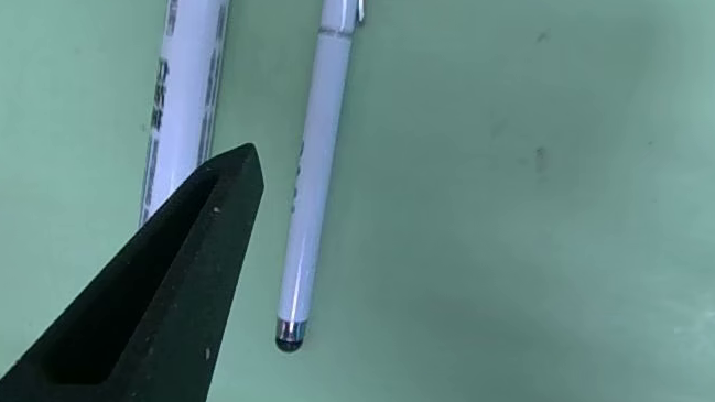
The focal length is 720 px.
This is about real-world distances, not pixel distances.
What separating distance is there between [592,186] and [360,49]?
0.244 feet

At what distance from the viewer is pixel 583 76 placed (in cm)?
18.7

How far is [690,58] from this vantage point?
0.179m

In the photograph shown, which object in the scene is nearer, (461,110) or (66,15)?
(461,110)

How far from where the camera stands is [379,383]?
0.211 meters

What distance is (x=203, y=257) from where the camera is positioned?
0.106 meters

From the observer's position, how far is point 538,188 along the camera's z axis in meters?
0.193

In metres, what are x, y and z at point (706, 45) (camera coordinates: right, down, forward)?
(0.092, -0.041, 0.178)

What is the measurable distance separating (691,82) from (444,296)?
90 millimetres

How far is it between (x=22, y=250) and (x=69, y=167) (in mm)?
30

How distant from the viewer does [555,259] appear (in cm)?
19.4

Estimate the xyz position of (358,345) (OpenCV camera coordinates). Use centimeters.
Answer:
(0.1, 4.2, 21.1)

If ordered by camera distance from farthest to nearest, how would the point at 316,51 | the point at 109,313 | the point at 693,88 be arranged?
1. the point at 316,51
2. the point at 693,88
3. the point at 109,313

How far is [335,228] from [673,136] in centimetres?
9.7

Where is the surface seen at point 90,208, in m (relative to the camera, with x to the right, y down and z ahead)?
(-0.077, 0.002, 0.225)

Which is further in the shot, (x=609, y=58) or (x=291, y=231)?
(x=291, y=231)

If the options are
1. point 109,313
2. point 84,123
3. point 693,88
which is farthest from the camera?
point 84,123

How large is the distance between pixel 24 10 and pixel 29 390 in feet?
0.555

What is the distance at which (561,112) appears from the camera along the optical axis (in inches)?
7.45

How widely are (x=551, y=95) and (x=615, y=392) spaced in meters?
0.086

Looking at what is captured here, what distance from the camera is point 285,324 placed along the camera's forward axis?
210mm

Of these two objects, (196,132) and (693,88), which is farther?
(196,132)

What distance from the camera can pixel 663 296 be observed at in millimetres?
188
